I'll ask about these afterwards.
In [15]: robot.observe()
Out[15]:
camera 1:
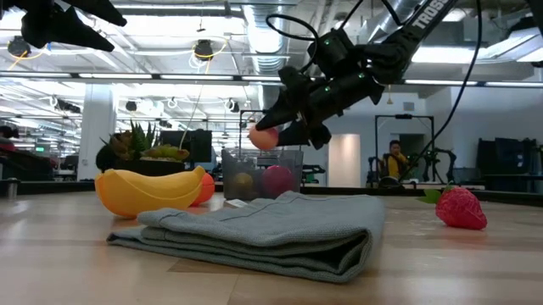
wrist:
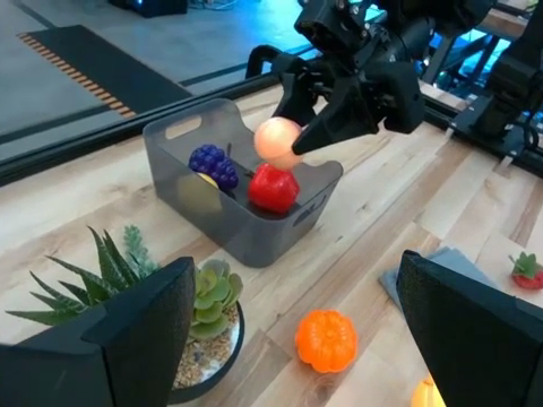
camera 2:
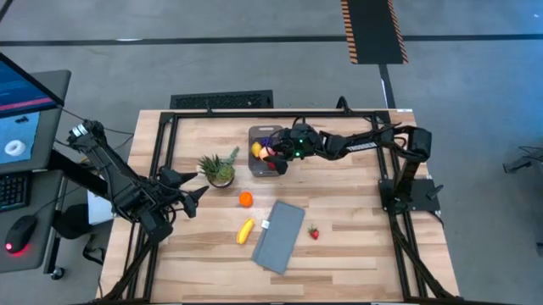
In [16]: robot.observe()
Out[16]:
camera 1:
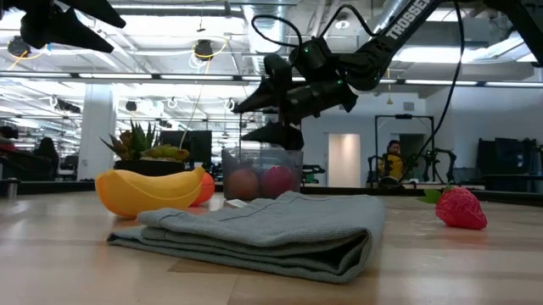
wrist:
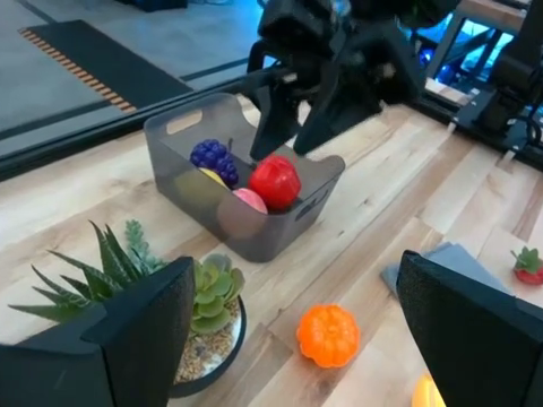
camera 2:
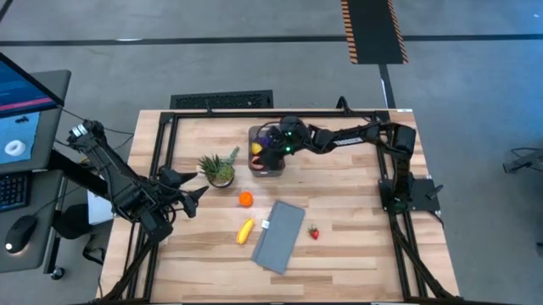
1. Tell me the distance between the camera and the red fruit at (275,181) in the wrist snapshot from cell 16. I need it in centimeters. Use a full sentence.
In camera coordinates, the red fruit at (275,181) in the wrist snapshot from cell 16 has a depth of 41.4 cm.
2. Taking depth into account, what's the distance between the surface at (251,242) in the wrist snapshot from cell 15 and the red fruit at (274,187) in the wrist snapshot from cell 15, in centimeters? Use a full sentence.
The Euclidean distance from the surface at (251,242) in the wrist snapshot from cell 15 to the red fruit at (274,187) in the wrist snapshot from cell 15 measures 8.5 cm.
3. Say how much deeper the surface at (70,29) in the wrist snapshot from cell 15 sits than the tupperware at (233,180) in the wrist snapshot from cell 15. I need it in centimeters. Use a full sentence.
Seen from the camera, the surface at (70,29) in the wrist snapshot from cell 15 lies further off than the tupperware at (233,180) in the wrist snapshot from cell 15 by about 248.5 cm.
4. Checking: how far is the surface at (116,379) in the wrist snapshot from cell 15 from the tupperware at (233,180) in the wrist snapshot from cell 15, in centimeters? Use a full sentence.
As the crow flies, the surface at (116,379) in the wrist snapshot from cell 15 to the tupperware at (233,180) in the wrist snapshot from cell 15 is 38.6 cm.
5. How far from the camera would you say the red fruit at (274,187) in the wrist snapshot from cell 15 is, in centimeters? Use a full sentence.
Along the camera's viewing axis, the red fruit at (274,187) in the wrist snapshot from cell 15 is 41.5 cm out.
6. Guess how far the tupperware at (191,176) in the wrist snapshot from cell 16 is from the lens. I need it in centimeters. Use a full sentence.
Seen from the camera, the tupperware at (191,176) in the wrist snapshot from cell 16 lies at a depth of 37.0 cm.
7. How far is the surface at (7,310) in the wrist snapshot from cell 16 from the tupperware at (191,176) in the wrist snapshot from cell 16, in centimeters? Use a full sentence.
The tupperware at (191,176) in the wrist snapshot from cell 16 lies at a distance from the surface at (7,310) in the wrist snapshot from cell 16 of about 20.0 cm.
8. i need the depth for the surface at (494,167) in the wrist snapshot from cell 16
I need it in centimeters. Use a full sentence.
Looking through the camera, the surface at (494,167) in the wrist snapshot from cell 16 is about 61.4 cm away.
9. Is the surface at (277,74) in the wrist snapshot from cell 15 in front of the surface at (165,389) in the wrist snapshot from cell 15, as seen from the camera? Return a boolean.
False
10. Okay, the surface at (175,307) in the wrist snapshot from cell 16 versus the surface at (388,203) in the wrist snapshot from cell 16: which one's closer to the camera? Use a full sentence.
Of the surface at (175,307) in the wrist snapshot from cell 16 and the surface at (388,203) in the wrist snapshot from cell 16, the one in front from the camera's view is the surface at (175,307) in the wrist snapshot from cell 16.
